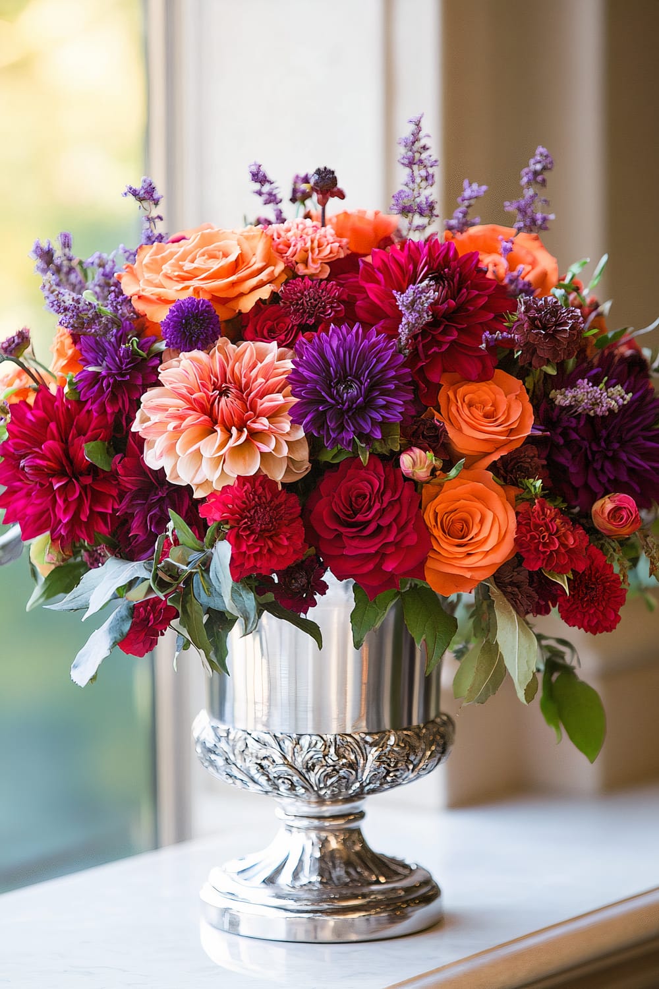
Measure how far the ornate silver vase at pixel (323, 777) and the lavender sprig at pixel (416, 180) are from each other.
Roughly 0.367 m.
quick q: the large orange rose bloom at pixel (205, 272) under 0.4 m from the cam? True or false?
False.
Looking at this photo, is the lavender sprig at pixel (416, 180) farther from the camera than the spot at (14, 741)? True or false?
False.
